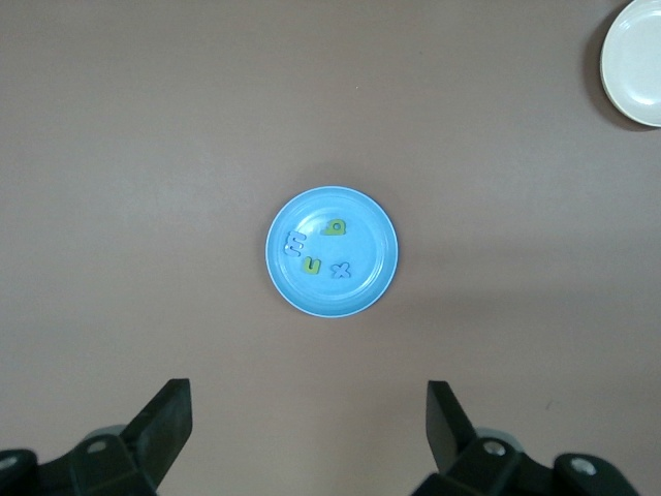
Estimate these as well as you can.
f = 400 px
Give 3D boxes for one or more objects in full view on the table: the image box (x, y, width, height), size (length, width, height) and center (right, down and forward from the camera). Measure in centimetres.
blue plate: [265, 186, 133, 131], [19.5, 19.4, 2.2], [0.2, 0.6, 61.9] cm

